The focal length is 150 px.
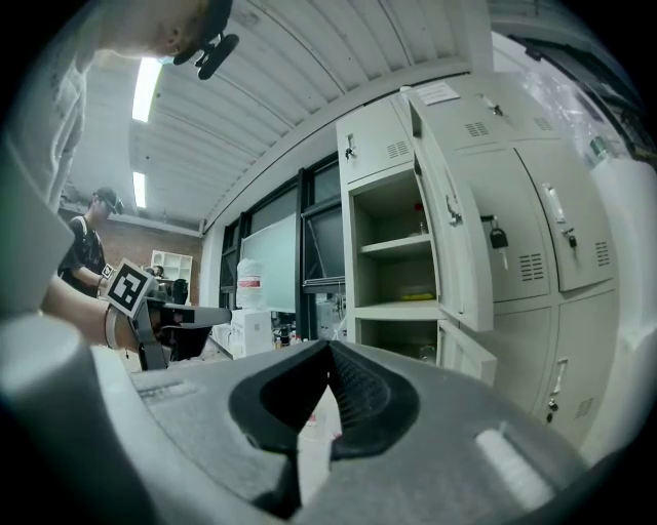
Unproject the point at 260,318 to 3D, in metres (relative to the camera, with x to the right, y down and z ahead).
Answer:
(-0.622, 0.503, 1.302)

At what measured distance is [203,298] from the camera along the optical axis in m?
3.099

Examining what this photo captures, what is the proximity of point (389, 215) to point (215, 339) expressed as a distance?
3577 mm

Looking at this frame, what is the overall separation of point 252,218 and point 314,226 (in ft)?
5.933

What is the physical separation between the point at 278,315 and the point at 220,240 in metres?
2.573

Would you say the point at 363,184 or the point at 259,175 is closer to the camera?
the point at 363,184

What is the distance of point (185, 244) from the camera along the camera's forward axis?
11.021 feet

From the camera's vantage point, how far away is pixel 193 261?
3.478m

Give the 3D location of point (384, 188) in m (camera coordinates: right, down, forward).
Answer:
(0.207, -0.279, 0.525)

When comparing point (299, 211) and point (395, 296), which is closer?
point (395, 296)

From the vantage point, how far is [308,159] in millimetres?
1742

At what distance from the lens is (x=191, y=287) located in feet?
10.974

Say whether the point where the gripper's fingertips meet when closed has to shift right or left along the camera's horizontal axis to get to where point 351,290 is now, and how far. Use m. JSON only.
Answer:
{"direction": "right", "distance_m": 0.082}

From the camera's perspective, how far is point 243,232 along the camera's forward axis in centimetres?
284.8

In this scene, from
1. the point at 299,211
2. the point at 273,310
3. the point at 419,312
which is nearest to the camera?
the point at 419,312

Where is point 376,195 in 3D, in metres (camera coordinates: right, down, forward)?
(0.193, -0.275, 0.583)

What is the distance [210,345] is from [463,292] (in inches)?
140.36

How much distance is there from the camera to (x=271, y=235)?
220.4 centimetres

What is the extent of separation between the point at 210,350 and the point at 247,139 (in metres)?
3.361

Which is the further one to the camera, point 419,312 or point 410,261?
point 410,261

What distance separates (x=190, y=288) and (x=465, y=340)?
5.053 metres

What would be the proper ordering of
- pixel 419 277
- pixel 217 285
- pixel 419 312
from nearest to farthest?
pixel 419 312 < pixel 419 277 < pixel 217 285

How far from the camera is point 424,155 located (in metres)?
0.276

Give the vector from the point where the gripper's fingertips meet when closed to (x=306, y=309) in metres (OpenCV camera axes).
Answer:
(-0.231, 0.442, 1.513)

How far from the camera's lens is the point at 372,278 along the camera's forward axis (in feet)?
2.181

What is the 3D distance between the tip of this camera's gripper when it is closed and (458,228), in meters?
0.259

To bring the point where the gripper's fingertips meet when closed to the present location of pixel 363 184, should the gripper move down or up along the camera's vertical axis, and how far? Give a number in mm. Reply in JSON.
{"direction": "up", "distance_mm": 339}
